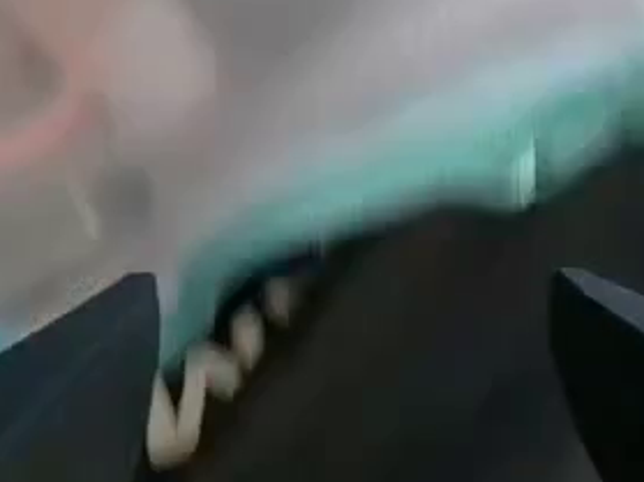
Seen from the camera, the point at [56, 416] lies at a depth of 70 mm.
The point at [529, 328] and the point at [81, 324] sit about 146 mm from each other.
The estimated depth of the point at [146, 413] from the camera is 98 mm.
The real-world distance between the point at [589, 439] and the point at [102, 372] is approximately 61 mm.
The z-distance from the camera to the point at [529, 328] is 205 mm.
distance from the point at [56, 416] to the point at [605, 354] is roughly 63 mm
The distance from the camera to the point at [81, 324] comes out to 86 mm.
The scene depth at the point at [102, 372] is 81 mm.
